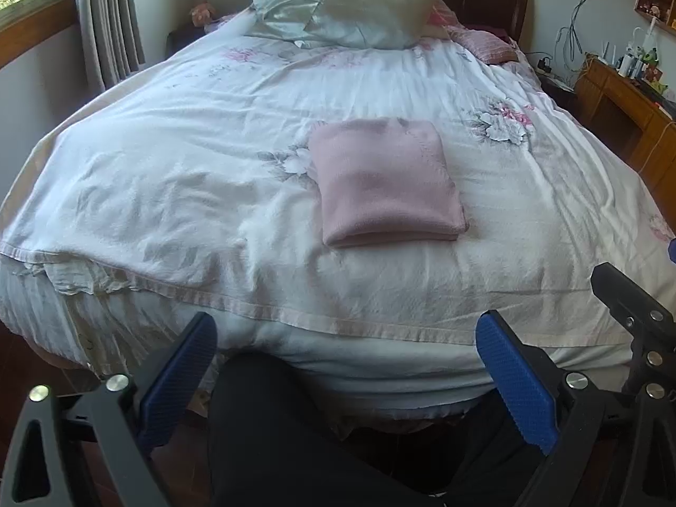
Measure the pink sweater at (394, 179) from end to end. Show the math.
Actual span ≈ 20.8 cm
Opposite edges: (318, 184), (449, 177)
Apparent span = √((449 - 318)² + (184 - 177)²) = 131 px
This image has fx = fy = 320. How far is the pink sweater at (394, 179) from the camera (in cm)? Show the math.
Depth = focal length × actual span / apparent span = 320 × 20.8 / 131 = 50.8 cm
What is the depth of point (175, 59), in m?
0.809
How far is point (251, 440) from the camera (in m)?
0.282
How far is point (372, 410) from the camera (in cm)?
47.2
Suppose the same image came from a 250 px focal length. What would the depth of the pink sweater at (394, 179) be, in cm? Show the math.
Depth = focal length × actual span / apparent span = 250 × 20.8 / 131 = 39.7 cm
